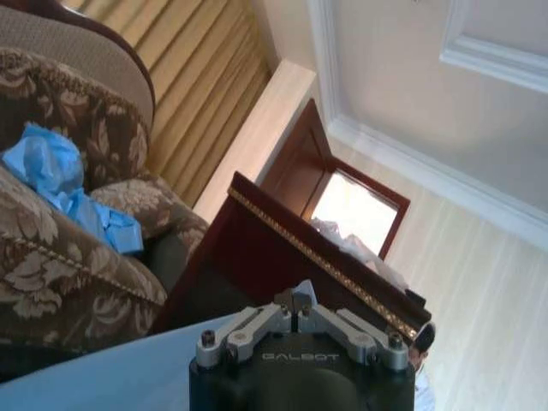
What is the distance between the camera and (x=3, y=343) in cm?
62.5

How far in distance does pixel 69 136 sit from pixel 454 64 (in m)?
2.417

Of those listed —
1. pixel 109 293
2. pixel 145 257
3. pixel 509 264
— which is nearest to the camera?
pixel 109 293

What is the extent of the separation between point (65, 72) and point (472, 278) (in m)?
3.026

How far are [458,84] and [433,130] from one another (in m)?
0.477

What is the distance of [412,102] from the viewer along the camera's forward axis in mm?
2540

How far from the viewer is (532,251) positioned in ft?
7.689

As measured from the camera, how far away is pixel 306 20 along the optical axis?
8.455 ft

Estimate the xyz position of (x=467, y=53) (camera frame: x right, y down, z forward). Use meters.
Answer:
(1.357, -0.827, 1.983)

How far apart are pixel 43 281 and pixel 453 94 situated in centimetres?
263.6

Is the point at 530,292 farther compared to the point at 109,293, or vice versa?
the point at 530,292

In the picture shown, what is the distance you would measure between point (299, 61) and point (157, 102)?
1.471 metres

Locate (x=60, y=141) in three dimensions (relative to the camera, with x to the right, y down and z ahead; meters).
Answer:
(-0.819, -0.186, 1.044)

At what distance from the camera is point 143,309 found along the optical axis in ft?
3.188

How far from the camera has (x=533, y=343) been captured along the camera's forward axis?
84.49 inches

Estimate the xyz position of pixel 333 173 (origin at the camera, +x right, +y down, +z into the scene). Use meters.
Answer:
(0.654, -0.301, 3.267)

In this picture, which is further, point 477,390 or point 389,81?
point 389,81

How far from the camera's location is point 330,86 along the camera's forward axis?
9.940 feet

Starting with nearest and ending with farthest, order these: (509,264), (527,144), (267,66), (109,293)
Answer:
(109,293) < (527,144) < (509,264) < (267,66)

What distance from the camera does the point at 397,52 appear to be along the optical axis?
2.317 m

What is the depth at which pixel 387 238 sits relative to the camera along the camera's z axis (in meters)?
2.794

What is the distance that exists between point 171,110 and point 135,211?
1.681 metres

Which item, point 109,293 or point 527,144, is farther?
point 527,144
